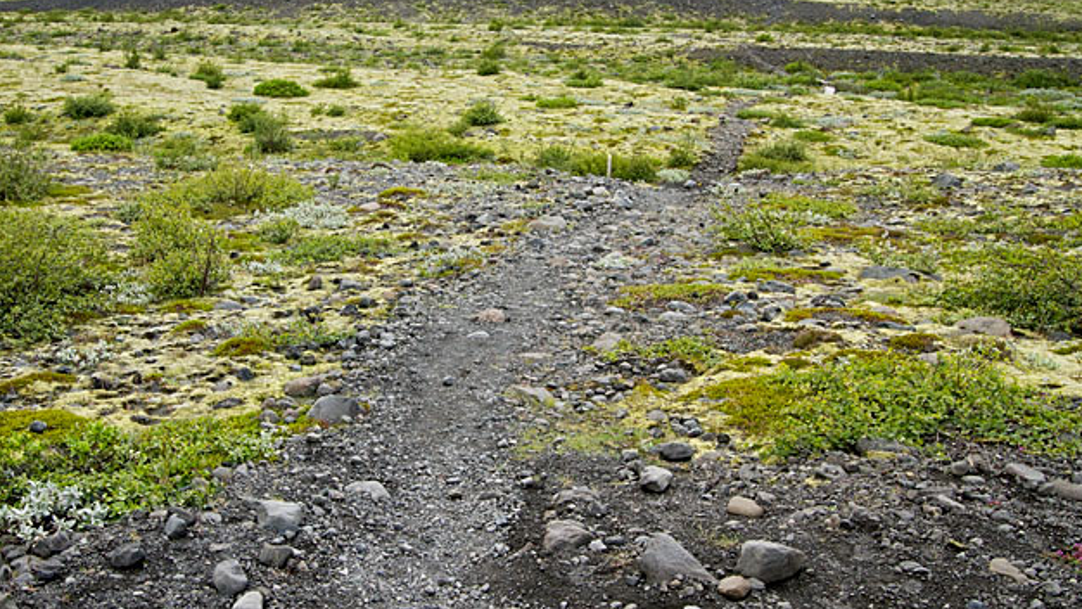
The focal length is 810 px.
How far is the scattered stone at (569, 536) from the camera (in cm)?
571.1
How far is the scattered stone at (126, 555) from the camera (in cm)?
532.4
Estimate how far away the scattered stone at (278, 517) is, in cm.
583.0
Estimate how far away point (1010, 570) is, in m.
4.980
